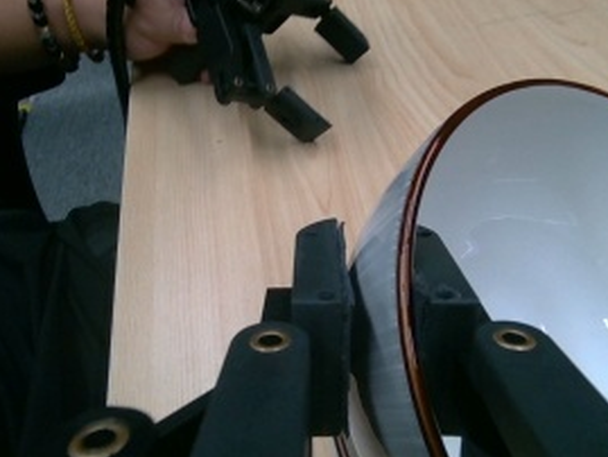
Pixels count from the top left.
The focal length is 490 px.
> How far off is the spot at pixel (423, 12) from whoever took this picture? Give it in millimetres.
About 419 millimetres from the camera.
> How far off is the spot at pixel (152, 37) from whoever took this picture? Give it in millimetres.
About 348 millimetres from the camera.
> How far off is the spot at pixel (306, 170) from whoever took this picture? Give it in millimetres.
About 315 millimetres from the camera.
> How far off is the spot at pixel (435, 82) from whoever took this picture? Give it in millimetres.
About 358 millimetres from the camera.
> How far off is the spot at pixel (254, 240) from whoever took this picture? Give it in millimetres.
About 285 millimetres from the camera.
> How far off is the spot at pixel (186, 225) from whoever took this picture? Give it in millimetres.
About 298 millimetres from the camera.
